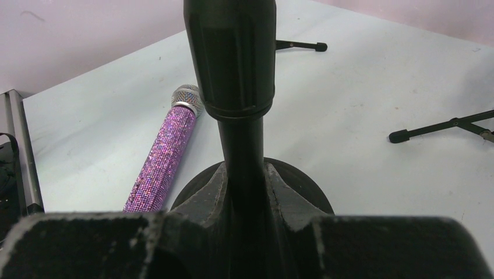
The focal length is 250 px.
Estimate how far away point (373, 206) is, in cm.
26.6
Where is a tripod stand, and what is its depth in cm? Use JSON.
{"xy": [398, 136], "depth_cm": 31.0}
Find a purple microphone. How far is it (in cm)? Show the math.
Position in the image: (155, 178)
Edges: (153, 145), (180, 157)
Span in pixels = √((180 - 153)² + (157 - 145)²) = 30 px
Physical span ≈ 3.7 cm
Depth = focal length × physical span / span in pixels = 250 × 3.7 / 30 = 30.8 cm
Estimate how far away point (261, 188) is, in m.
0.116
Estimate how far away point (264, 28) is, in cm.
6.9
